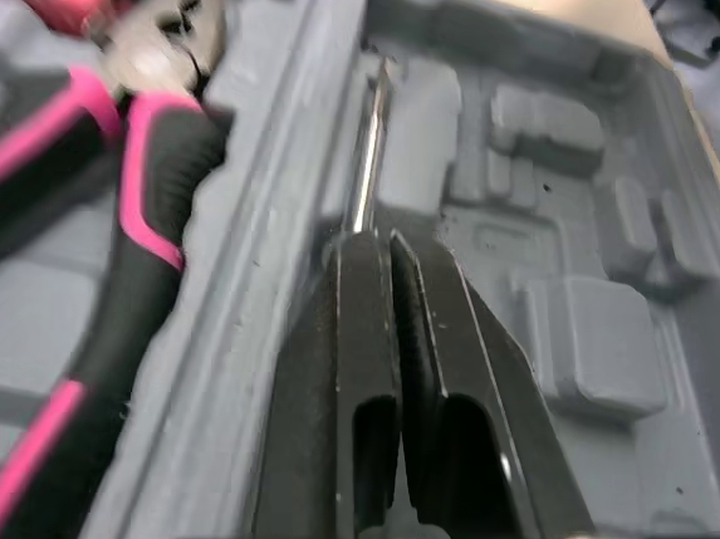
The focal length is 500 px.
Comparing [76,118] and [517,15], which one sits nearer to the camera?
[76,118]

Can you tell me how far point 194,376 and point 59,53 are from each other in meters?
0.11

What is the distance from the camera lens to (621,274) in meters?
0.13

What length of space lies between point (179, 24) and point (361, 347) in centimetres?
12.4

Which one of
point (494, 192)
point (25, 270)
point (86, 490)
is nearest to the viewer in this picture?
point (86, 490)

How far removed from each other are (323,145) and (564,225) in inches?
2.91

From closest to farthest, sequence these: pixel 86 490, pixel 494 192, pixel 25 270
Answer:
1. pixel 86 490
2. pixel 25 270
3. pixel 494 192

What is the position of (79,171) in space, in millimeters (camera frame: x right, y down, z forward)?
(-65, -23, 115)

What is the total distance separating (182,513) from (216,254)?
4.6cm

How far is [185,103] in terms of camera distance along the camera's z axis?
0.12 m

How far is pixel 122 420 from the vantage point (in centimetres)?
8.6

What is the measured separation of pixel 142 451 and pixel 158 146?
6.6 cm

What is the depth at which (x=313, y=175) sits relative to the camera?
11.5 centimetres

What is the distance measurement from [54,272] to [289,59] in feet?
0.26

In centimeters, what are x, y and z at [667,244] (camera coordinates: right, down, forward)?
(8.7, -0.7, 13.5)

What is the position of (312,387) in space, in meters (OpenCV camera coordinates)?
(-0.006, 0.015, 0.062)

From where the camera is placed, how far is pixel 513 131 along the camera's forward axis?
145 mm

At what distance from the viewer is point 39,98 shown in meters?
0.11

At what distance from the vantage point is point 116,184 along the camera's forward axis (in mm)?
119

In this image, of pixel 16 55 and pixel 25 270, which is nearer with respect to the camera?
pixel 25 270

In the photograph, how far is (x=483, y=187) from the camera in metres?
0.14

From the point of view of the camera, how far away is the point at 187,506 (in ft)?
0.26

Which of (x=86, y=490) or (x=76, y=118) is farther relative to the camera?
(x=76, y=118)
